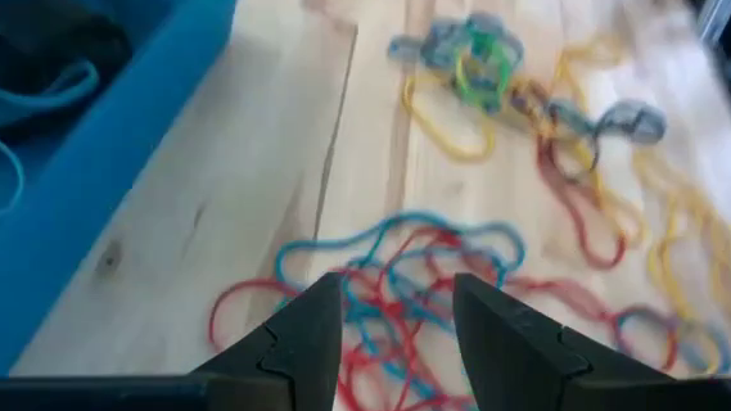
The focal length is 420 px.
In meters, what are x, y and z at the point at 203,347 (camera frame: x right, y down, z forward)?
(-0.067, 0.058, 0.168)

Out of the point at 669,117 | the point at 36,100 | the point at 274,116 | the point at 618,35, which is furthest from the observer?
the point at 618,35

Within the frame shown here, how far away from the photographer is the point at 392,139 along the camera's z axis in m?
0.252

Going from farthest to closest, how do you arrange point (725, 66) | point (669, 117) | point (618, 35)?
point (725, 66)
point (618, 35)
point (669, 117)

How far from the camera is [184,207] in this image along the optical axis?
19.4cm

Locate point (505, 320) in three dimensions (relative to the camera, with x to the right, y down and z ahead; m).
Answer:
(0.026, 0.021, 0.076)

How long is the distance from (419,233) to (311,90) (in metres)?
0.107

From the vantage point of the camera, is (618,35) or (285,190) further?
(618,35)

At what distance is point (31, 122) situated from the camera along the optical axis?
18.0 cm

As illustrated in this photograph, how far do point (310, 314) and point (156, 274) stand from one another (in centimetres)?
12.6

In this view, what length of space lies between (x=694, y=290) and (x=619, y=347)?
84mm

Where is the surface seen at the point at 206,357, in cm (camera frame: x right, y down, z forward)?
(-6.5, 6.2, 16.7)

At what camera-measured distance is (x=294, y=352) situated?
64 mm

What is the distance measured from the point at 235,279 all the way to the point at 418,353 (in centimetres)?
9.1

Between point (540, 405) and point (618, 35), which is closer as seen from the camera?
point (540, 405)

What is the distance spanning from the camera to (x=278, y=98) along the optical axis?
24.1cm

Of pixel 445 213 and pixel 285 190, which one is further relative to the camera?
pixel 445 213

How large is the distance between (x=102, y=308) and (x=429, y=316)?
0.471 feet

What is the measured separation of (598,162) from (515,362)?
0.273m

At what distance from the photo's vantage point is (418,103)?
0.273m

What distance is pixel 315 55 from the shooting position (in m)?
0.266

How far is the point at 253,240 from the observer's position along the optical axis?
0.644 feet

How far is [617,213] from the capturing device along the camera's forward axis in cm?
28.0
